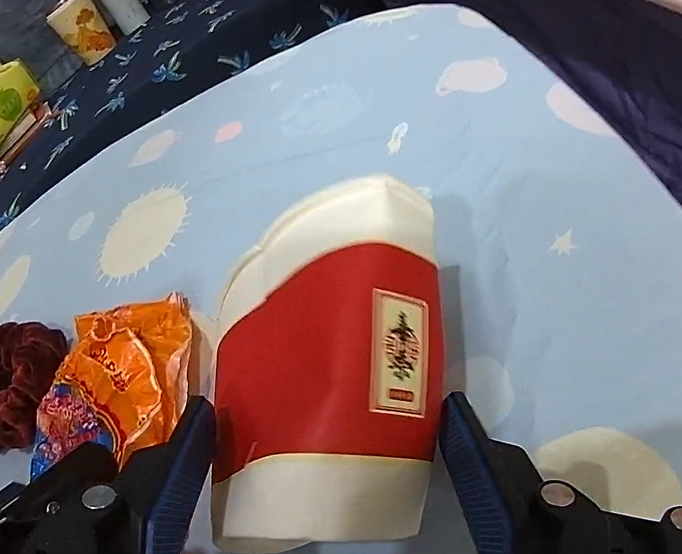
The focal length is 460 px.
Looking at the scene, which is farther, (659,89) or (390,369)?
(659,89)

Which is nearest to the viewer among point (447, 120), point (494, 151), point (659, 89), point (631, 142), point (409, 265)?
point (409, 265)

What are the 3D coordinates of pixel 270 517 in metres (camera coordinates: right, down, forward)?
(-0.016, 0.056, 0.097)

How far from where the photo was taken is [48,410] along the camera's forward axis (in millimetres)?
167

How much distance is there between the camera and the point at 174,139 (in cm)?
28.5

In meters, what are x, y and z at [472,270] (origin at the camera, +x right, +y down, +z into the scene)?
(0.044, -0.002, 0.150)

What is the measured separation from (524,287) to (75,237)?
0.868 ft

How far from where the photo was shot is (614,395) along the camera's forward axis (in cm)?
11.0

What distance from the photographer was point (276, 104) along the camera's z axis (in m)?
0.260

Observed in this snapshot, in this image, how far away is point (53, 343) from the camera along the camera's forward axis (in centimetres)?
19.7

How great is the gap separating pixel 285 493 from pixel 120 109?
52.0cm

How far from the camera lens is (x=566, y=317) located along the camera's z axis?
12.9 centimetres

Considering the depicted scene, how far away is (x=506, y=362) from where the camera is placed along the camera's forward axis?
12.9cm

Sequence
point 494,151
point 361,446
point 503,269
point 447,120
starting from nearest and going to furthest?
point 361,446
point 503,269
point 494,151
point 447,120

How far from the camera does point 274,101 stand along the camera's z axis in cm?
26.4

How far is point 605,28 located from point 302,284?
465 millimetres

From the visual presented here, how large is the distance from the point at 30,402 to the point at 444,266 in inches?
7.66

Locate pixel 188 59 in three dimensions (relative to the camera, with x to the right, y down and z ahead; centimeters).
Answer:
(-18.5, -26.9, 50.3)

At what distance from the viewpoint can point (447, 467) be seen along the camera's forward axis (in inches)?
4.18

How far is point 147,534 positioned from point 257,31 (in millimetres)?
599

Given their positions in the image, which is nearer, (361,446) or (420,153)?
(361,446)

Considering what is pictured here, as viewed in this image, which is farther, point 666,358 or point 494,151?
point 494,151

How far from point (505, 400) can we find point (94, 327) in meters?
0.145
